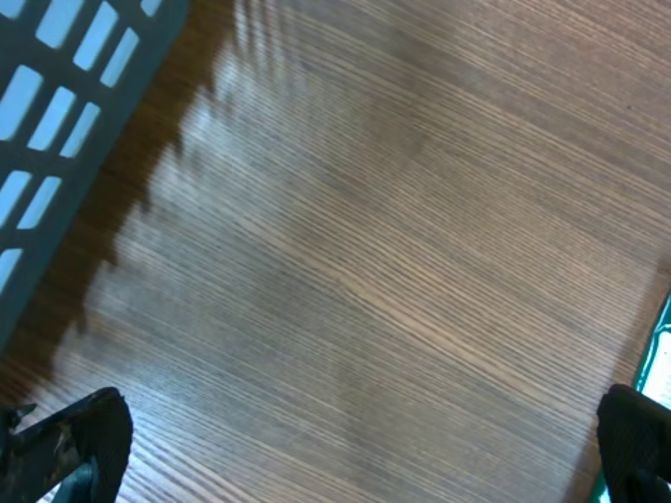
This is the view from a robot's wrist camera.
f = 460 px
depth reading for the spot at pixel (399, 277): 25.1 cm
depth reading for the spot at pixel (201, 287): 25.8 cm
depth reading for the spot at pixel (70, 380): 26.2 cm
